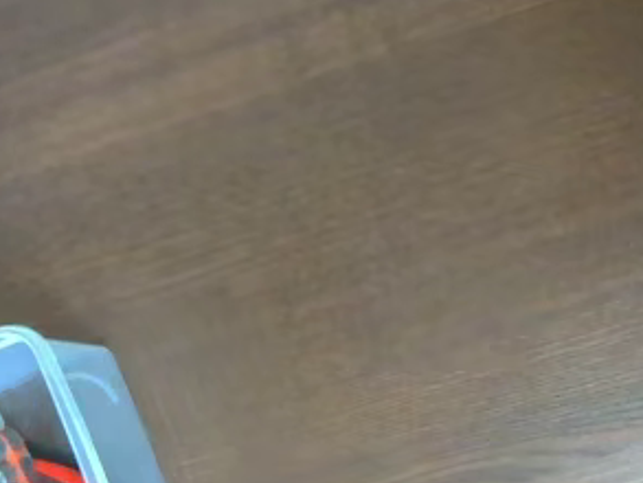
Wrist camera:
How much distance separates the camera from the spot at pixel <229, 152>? 45.9 centimetres.
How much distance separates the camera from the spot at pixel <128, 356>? 45.3 centimetres.
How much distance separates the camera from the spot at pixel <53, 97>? 48.3 centimetres.
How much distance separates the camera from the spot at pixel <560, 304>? 41.4 centimetres.
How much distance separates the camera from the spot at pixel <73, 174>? 47.4 centimetres.
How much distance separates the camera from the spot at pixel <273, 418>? 43.4 centimetres.
